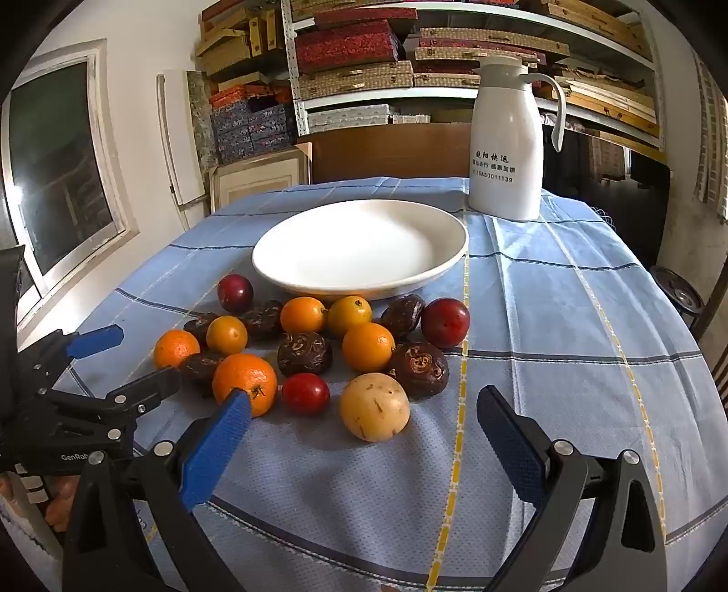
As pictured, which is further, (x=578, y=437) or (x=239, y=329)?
(x=239, y=329)

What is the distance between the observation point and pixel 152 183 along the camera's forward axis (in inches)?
40.02

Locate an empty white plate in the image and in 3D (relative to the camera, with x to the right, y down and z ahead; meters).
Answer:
(360, 246), at (-0.008, -0.082, 0.359)

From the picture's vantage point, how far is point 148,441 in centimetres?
15.6

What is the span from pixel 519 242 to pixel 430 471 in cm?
34.2

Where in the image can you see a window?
(59, 169)

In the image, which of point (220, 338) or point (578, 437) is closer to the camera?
point (578, 437)

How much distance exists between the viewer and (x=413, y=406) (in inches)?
6.89

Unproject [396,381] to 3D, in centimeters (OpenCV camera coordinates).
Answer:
(2.0, 4.6, 17.7)

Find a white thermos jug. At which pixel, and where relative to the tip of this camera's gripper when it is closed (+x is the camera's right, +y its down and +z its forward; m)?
(510,141), offset (0.231, -0.307, 0.219)

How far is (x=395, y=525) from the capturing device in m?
0.115

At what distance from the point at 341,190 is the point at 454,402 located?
59.3 cm

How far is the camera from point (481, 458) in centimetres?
13.9

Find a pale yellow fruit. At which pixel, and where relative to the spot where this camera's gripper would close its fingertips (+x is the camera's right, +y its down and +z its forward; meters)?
(374, 406), offset (0.004, 0.017, 0.019)

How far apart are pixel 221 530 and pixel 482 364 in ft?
0.704

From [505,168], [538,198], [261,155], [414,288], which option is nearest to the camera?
[414,288]

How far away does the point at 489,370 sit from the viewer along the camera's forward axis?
19.2 cm

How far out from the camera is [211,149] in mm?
1307

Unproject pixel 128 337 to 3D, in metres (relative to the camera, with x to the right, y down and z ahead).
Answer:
(-0.314, 0.037, 0.269)

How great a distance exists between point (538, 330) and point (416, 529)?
19.1 cm

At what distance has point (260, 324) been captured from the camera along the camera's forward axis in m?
0.234
